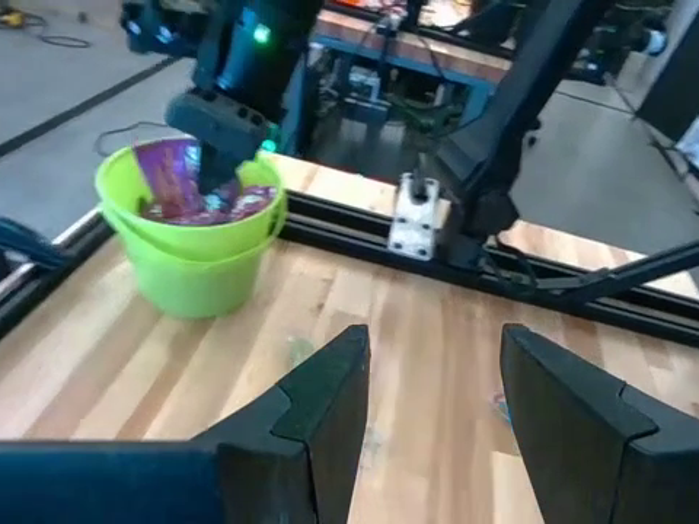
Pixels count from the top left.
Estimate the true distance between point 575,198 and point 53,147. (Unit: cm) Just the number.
275.8
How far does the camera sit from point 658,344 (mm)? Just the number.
518
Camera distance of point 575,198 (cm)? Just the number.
275.8
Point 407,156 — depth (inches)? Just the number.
101.3
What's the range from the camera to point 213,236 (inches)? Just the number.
14.8
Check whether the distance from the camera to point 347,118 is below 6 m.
Yes
